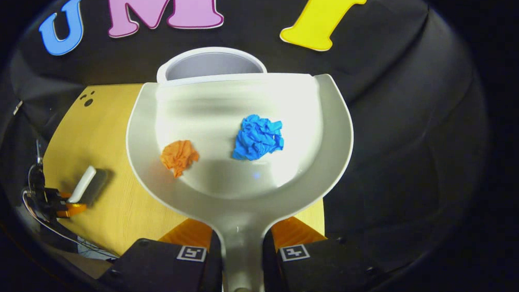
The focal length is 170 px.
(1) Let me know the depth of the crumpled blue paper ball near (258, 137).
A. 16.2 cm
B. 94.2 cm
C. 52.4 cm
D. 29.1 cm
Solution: A.
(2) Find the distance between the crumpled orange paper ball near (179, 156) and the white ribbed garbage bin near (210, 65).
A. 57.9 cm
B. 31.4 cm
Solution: B.
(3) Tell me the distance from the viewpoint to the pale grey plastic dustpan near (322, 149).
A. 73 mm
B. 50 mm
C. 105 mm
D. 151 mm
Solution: D.
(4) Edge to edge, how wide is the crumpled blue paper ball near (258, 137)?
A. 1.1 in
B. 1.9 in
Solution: B.
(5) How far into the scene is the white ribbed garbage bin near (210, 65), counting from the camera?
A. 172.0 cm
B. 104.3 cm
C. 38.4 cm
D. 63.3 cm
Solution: C.
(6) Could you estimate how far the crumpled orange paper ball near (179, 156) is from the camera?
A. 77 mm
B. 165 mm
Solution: B.
